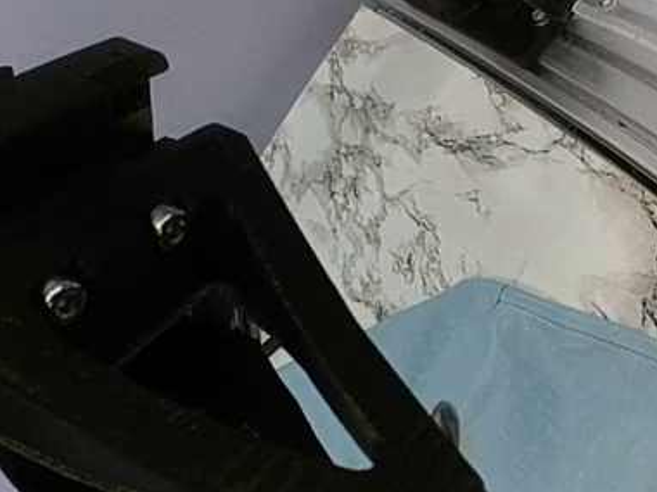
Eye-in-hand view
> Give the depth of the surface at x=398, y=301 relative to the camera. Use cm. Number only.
37.3
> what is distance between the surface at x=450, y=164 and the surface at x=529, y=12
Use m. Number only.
0.115
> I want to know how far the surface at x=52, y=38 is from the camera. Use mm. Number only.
528
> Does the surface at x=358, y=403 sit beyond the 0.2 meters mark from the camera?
No.
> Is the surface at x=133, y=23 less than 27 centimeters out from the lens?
No.
